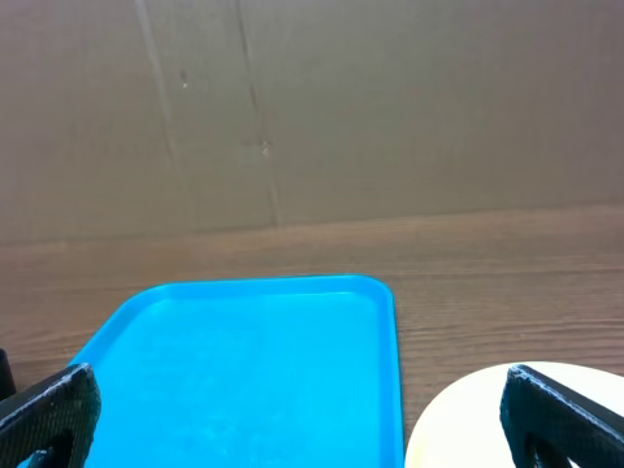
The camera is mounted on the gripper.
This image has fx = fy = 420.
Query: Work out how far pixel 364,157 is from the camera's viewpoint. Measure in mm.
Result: 595 millimetres
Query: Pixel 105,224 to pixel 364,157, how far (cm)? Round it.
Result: 45 centimetres
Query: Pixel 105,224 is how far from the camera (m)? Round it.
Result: 0.71 metres
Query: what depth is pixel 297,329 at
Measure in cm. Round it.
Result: 41 centimetres
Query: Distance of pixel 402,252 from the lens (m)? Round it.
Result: 0.52 metres
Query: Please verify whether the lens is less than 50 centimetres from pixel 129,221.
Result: no
